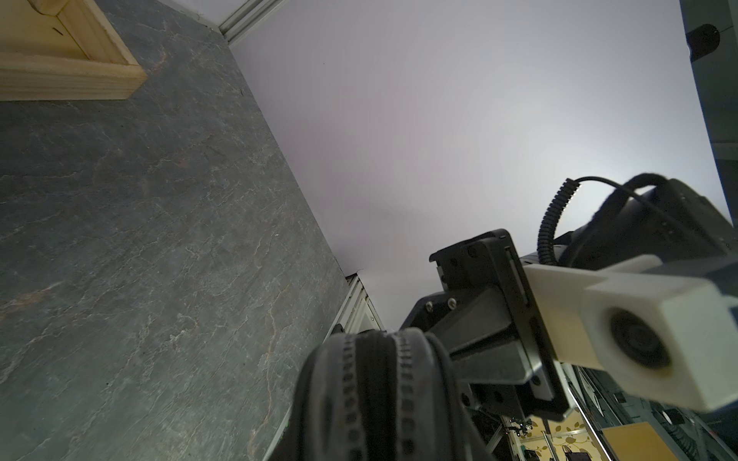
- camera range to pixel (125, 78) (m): 0.322
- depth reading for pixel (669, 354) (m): 0.068
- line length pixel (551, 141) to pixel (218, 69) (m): 0.798
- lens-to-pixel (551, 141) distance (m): 0.639
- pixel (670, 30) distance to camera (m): 0.550
